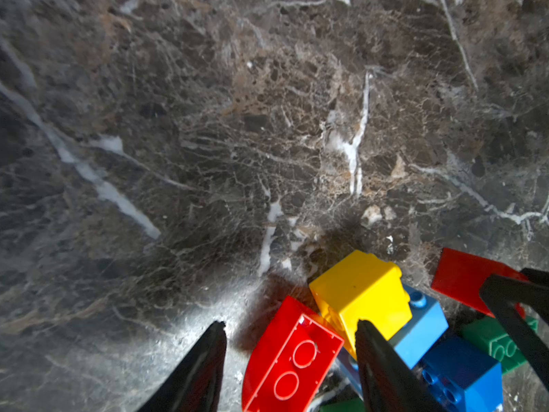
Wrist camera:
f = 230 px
The distance from the fingertips to the red brick @ (291,356) is 27 mm.
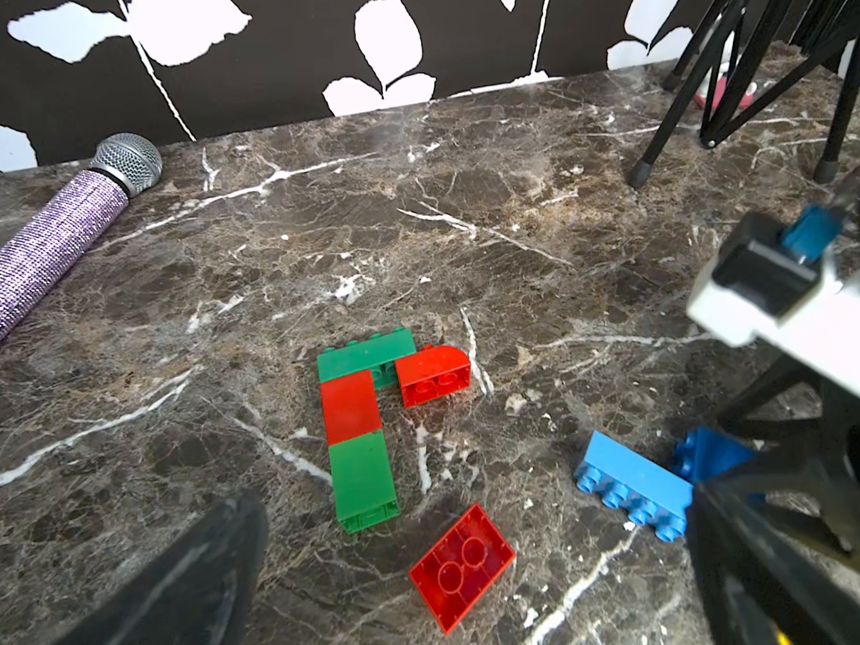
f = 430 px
The distance from the fingertips to the microphone @ (14,272) is 403 mm.
